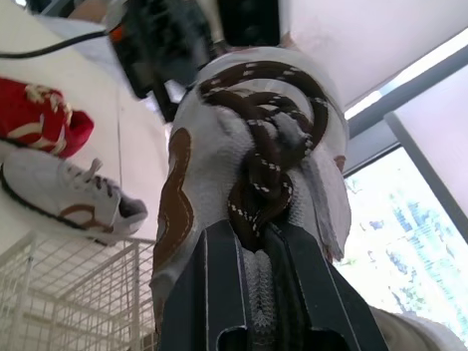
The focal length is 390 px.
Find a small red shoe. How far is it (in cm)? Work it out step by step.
Position in the image: (25, 115)
Endpoints: (0, 139), (16, 81)
Size in the image = √((16 - 0)² + (139 - 81)²) = 60 px
Real size ≈ 6.2 cm
Distance = focal length · real size / size in the image = 390 · 6.2 / 60 = 40.3 cm
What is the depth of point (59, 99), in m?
0.410
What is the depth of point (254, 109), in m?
0.111
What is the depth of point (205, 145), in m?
0.111
